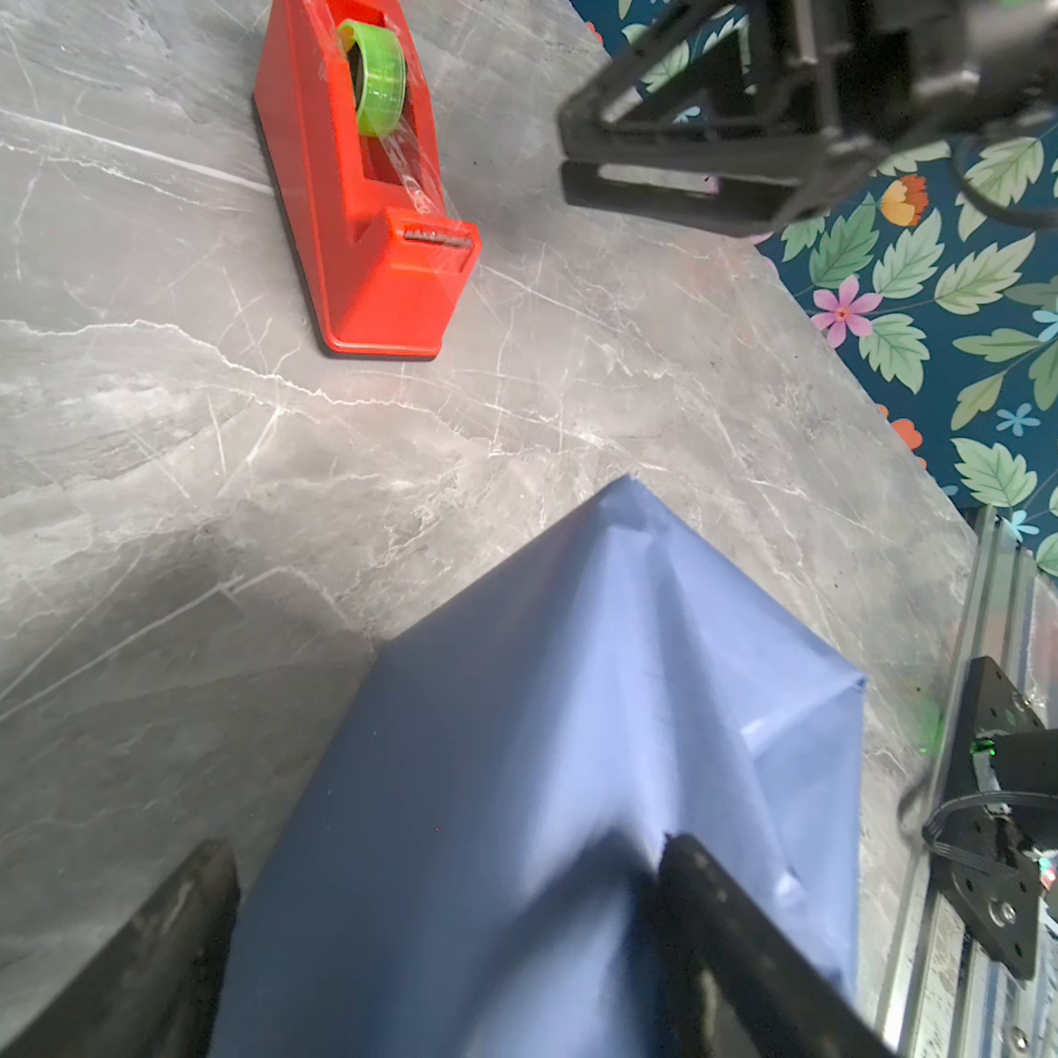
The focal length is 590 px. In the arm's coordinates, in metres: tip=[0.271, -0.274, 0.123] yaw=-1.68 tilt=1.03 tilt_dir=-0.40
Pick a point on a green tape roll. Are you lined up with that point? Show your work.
Green tape roll: at (369, 41)
Where the gripper would land, going straight down: (445, 875)
Offset right in the picture ≈ -0.020 m
Offset up in the picture ≈ 0.287 m
Picture right, in the arm's axes = (cos(yaw), sin(yaw)) = (cos(-1.68), sin(-1.68)) = (-0.109, -0.994)
Picture up, in the arm's axes = (-sin(yaw), cos(yaw)) = (0.994, -0.109)
Move = offset right · picture right + offset up · picture up = -0.020 · (-0.109, -0.994) + 0.287 · (0.994, -0.109) = (0.287, -0.011) m
Target = tip + move = (0.271, -0.274) + (0.287, -0.011) = (0.558, -0.285) m
Length of the move = √(0.287² + (-0.011)²) = 0.287 m
Lined up (within 0.02 m)? 0.287 ≥ 0.02, so no
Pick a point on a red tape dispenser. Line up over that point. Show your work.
Red tape dispenser: at (387, 251)
Where the gripper would land, going straight down: (445, 875)
Offset right in the picture ≈ -0.001 m
Offset up in the picture ≈ 0.199 m
Picture right, in the arm's axes = (cos(yaw), sin(yaw)) = (cos(-1.68), sin(-1.68)) = (-0.109, -0.994)
Picture up, in the arm's axes = (-sin(yaw), cos(yaw)) = (0.994, -0.109)
Move = offset right · picture right + offset up · picture up = -0.001 · (-0.109, -0.994) + 0.199 · (0.994, -0.109) = (0.198, -0.021) m
Target = tip + move = (0.271, -0.274) + (0.198, -0.021) = (0.469, -0.295) m
Length of the move = √(0.198² + (-0.021)²) = 0.199 m
Lined up to begin with (within 0.02 m)? 0.199 ≥ 0.02, so no
